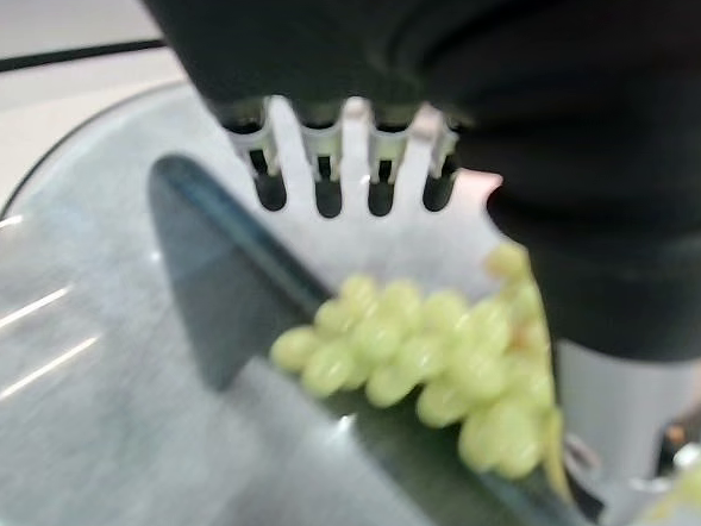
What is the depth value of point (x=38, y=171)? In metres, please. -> 0.268 m
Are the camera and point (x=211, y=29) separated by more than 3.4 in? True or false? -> false
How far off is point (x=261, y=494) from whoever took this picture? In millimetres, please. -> 163 mm
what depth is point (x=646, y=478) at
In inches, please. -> 2.6 in
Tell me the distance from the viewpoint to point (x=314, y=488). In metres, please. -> 0.168 m
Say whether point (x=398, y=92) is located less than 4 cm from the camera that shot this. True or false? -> false
